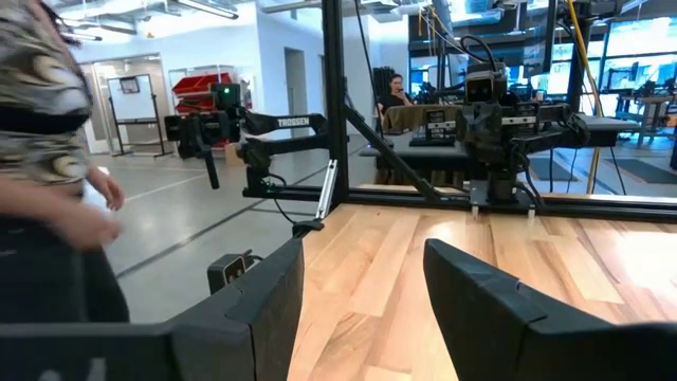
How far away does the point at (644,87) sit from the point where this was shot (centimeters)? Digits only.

426.4

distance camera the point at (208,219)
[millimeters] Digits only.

3235

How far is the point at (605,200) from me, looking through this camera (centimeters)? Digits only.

70.5

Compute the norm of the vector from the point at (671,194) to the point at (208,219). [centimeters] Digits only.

421.4

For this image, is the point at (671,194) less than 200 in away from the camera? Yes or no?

Yes

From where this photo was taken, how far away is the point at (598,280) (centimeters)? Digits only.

45.3

